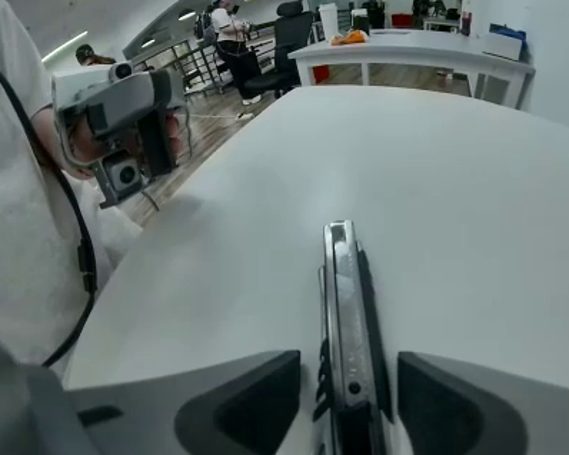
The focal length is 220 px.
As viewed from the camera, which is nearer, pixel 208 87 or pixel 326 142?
pixel 326 142

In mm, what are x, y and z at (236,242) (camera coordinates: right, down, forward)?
(-39, 12, 176)

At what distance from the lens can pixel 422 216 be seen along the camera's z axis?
132mm

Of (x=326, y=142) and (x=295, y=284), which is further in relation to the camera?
(x=326, y=142)

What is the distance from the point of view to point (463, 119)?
0.19m

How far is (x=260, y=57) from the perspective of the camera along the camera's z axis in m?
3.17

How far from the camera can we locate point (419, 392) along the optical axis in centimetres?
6.3

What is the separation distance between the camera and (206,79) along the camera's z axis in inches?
156.36

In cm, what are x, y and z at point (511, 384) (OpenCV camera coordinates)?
(7.2, 5.3, 3.5)

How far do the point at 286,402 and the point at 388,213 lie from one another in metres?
0.14

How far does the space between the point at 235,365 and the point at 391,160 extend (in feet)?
0.64

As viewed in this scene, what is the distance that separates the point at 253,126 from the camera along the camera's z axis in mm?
319

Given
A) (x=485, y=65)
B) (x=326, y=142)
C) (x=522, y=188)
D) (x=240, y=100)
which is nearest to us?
(x=522, y=188)

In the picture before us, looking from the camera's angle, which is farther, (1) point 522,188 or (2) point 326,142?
(2) point 326,142

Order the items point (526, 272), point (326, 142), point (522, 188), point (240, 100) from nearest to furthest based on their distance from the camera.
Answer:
point (526, 272)
point (522, 188)
point (326, 142)
point (240, 100)

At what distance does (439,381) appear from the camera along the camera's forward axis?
5.3cm

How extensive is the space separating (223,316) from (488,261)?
0.18 m

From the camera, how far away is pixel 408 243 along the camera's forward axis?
123 millimetres

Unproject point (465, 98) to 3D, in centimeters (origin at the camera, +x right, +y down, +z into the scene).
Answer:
(25.2, -20.5, 22.3)

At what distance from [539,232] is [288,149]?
0.25 metres

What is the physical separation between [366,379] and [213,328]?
0.10 metres

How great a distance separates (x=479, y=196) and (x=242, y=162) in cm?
24.5

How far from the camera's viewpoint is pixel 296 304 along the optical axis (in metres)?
0.13
